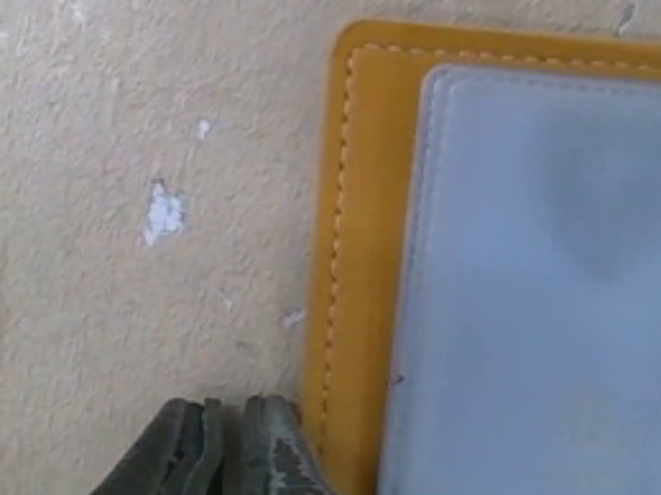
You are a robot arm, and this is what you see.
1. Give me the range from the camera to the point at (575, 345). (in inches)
5.7 inches.
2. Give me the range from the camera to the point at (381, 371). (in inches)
5.8 inches.
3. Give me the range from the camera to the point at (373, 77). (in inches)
5.7 inches.
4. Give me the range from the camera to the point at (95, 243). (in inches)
5.8 inches.
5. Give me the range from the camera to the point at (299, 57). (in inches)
5.7 inches.
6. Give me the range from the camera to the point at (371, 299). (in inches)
5.8 inches.
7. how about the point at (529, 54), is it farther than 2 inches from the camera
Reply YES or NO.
YES.
